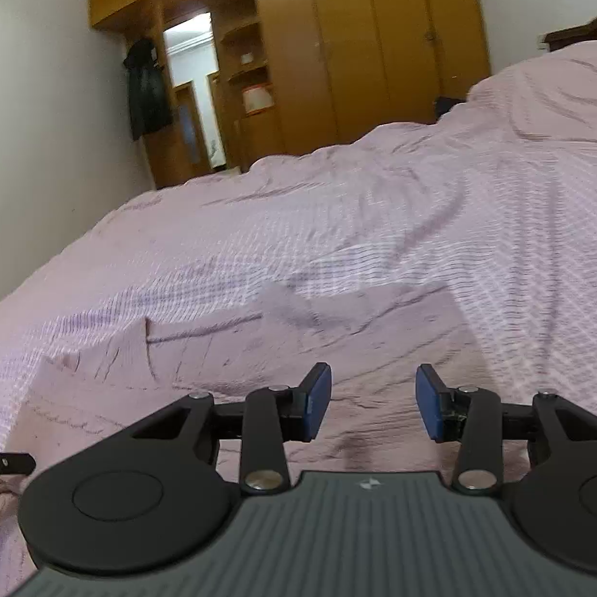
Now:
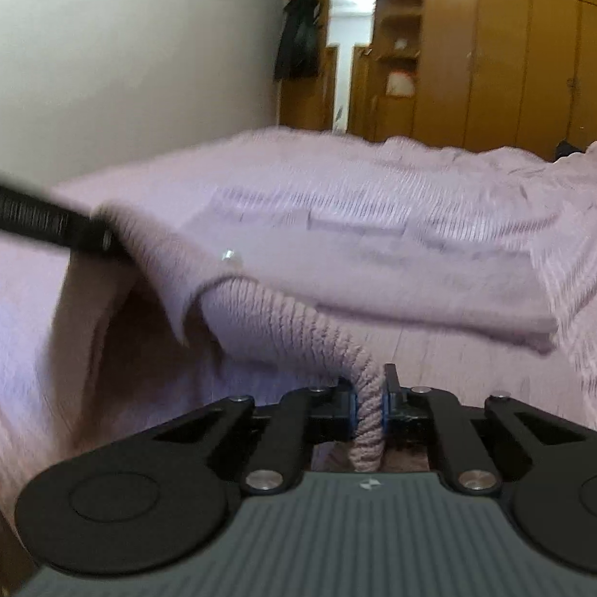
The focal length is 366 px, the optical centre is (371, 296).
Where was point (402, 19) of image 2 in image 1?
[241, 32]
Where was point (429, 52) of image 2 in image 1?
[277, 56]
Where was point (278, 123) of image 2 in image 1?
[152, 184]
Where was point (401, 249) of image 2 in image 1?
[263, 348]
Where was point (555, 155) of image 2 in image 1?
[436, 114]
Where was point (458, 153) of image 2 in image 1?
[331, 150]
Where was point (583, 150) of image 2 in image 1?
[464, 98]
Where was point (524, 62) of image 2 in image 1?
[375, 32]
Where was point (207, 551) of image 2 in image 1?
on the gripper
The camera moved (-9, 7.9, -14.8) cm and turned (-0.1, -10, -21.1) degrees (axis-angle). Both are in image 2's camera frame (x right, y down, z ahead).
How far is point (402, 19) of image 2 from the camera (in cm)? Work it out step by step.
In image 1: (241, 32)
Lens distortion: too large to triangulate
Estimated depth ≈ 269.6 cm
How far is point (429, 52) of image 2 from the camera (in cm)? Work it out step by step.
In image 1: (277, 56)
Lens distortion: too large to triangulate
Estimated depth ≈ 247.8 cm
